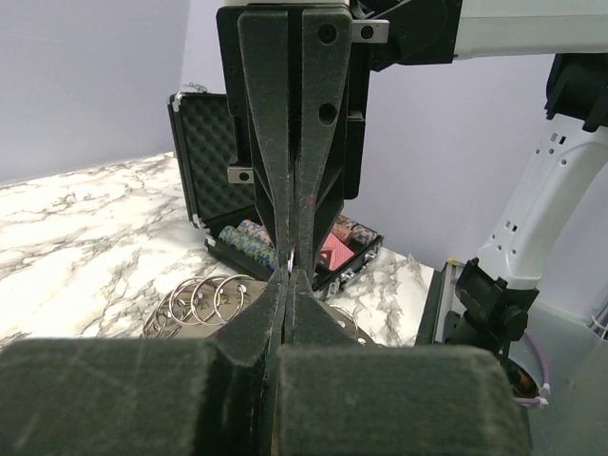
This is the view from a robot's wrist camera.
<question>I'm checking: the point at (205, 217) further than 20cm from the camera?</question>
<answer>yes</answer>
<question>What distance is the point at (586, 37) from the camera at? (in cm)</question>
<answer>29.9cm</answer>
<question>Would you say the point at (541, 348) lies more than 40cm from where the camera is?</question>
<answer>yes</answer>
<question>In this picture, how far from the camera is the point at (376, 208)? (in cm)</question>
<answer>83.0cm</answer>
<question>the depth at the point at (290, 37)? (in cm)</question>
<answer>15.8cm</answer>
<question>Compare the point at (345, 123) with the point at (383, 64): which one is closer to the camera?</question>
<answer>the point at (345, 123)</answer>
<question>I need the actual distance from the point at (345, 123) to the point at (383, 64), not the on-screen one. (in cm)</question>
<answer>8.5cm</answer>
